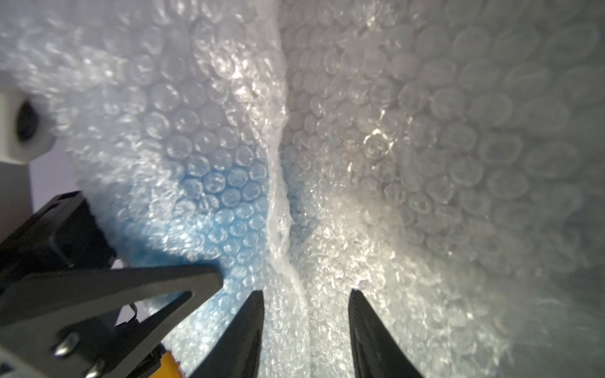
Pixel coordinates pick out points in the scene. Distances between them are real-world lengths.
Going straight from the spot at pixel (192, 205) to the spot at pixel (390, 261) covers 11 cm.
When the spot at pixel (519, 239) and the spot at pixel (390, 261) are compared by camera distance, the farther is the spot at pixel (390, 261).
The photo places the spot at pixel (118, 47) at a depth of 7 cm.
